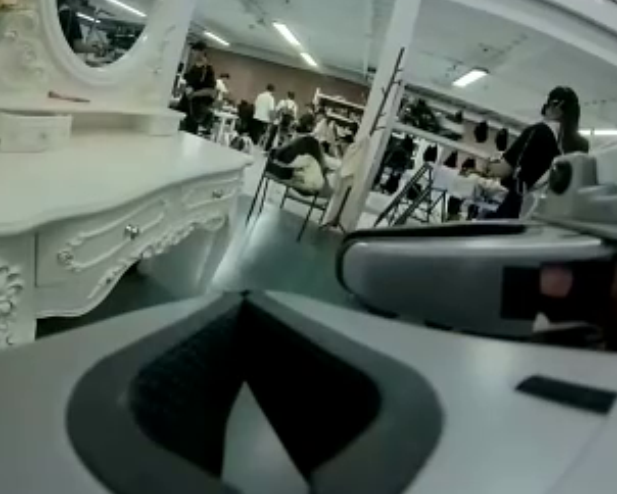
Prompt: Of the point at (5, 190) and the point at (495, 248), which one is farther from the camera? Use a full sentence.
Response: Comparing the point at (495, 248) with the point at (5, 190), the object at greater depth is the point at (5, 190).

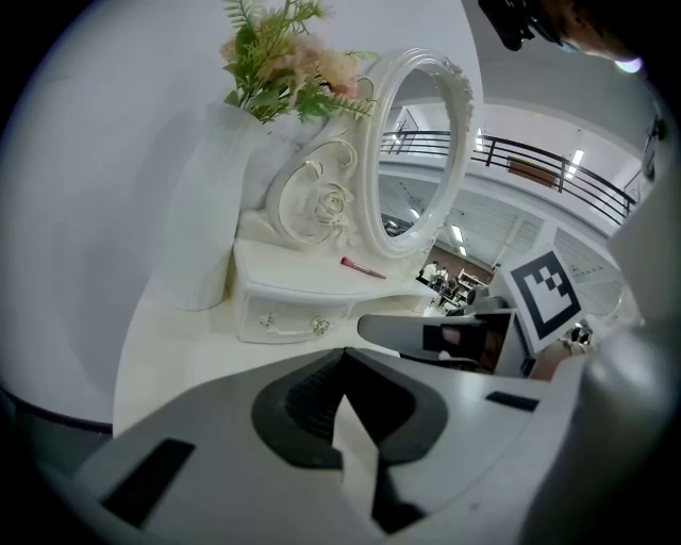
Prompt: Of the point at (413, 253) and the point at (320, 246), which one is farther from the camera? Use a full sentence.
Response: Comparing the point at (320, 246) with the point at (413, 253), the object at greater depth is the point at (413, 253).

